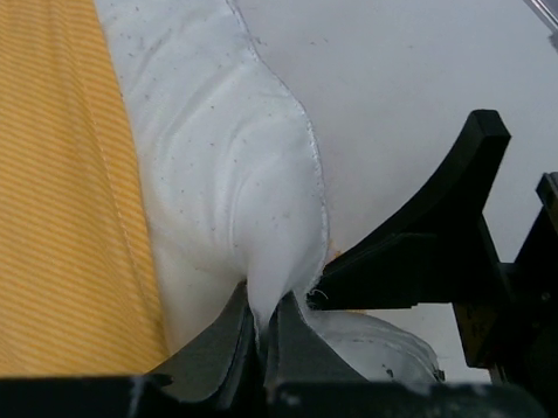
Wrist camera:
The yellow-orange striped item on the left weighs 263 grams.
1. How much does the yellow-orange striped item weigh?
It weighs 263 grams.
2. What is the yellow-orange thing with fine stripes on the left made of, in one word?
Fabric
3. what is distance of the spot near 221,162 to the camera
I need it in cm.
15.6 cm, roughly.
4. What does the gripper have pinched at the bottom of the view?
A fold of white cloth
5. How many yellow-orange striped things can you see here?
There is one yellow-orange striped thing.
